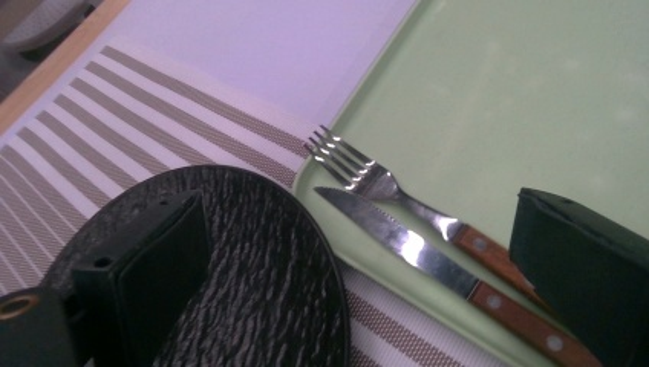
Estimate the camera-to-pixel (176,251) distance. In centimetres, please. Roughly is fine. 8
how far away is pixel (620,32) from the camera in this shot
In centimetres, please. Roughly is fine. 20
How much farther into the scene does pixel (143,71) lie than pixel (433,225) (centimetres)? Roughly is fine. 13
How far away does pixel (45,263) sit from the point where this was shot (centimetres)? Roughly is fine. 25
